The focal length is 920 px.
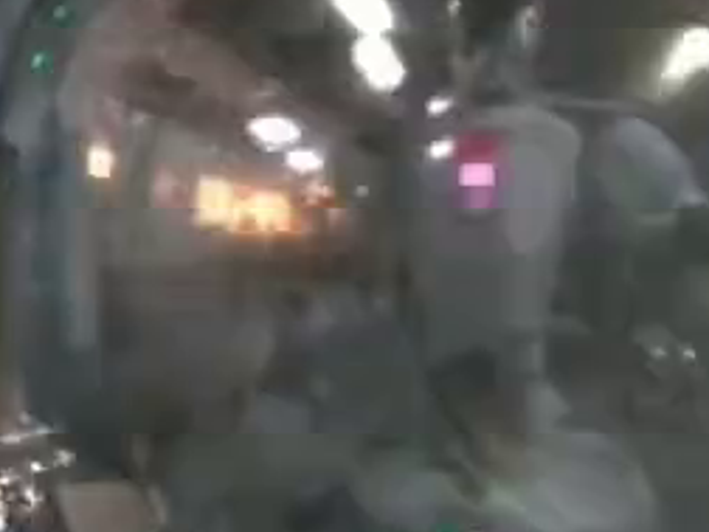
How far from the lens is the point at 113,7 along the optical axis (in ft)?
1.324

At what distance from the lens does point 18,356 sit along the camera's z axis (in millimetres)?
439

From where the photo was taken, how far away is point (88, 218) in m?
0.440

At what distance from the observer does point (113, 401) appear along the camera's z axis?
17.87 inches

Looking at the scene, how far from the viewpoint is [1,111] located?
16.18 inches

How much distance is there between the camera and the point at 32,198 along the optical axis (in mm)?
432

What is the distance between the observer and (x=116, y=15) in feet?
1.330

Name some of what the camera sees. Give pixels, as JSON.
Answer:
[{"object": "door glass", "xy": [493, 226]}]

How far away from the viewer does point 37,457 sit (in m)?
0.440
